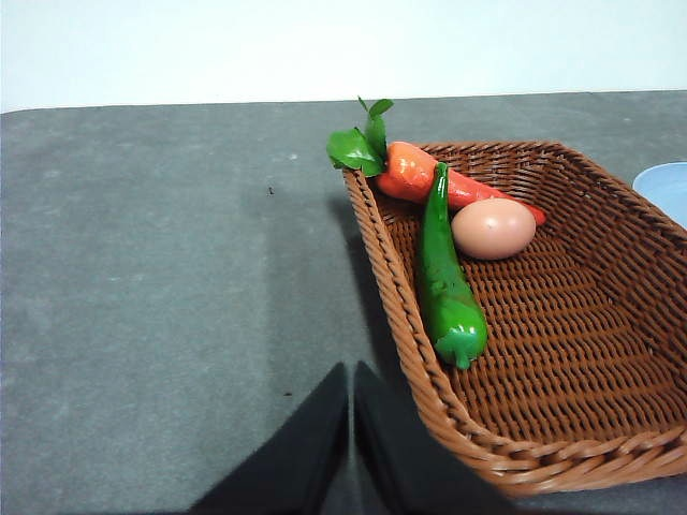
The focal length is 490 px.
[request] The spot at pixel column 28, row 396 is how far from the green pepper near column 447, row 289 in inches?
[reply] 9.5
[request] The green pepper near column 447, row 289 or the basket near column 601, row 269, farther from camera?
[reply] basket
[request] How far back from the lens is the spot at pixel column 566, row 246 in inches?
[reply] 15.1
